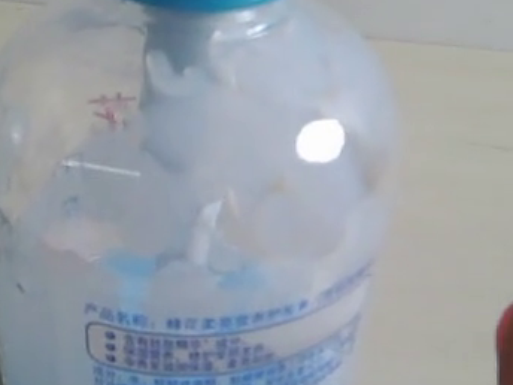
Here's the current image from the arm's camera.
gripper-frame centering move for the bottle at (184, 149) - left: 0.5 cm, then up: 3.2 cm
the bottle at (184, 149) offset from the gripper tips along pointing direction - 1.3 cm
